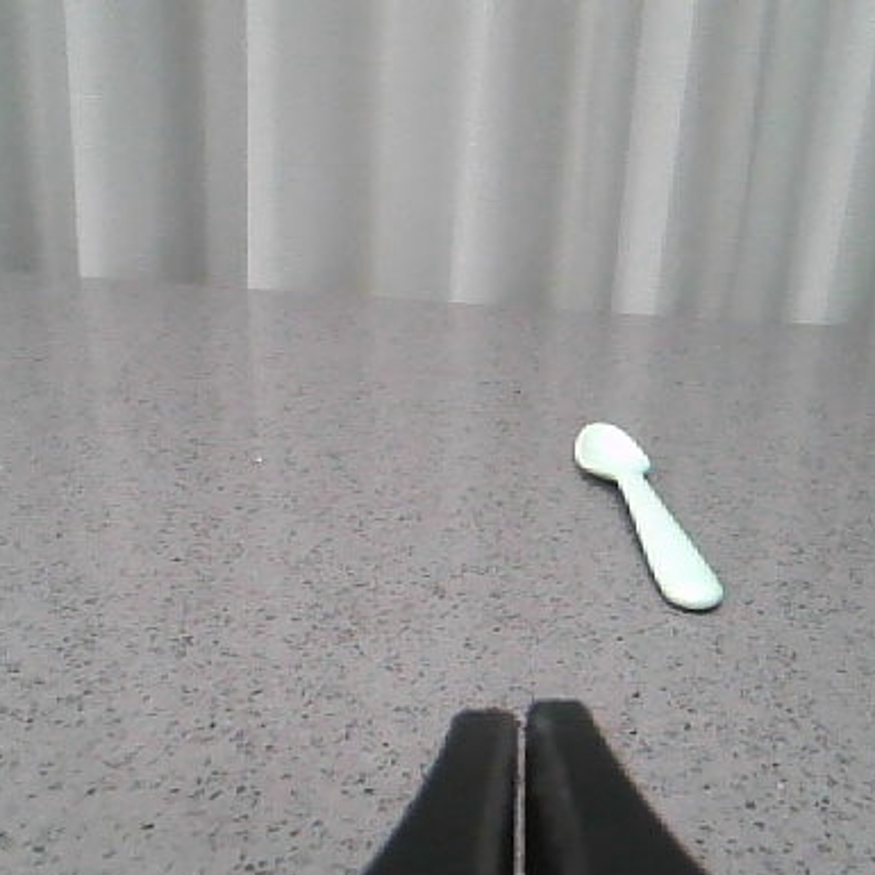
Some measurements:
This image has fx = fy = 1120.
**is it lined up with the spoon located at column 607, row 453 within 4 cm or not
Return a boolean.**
false

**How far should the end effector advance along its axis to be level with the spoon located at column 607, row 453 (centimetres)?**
About 37.3 cm along the axis.

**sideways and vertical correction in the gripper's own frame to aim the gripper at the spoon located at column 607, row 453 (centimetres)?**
Move the gripper 4.8 cm to the right and 9.5 cm down.

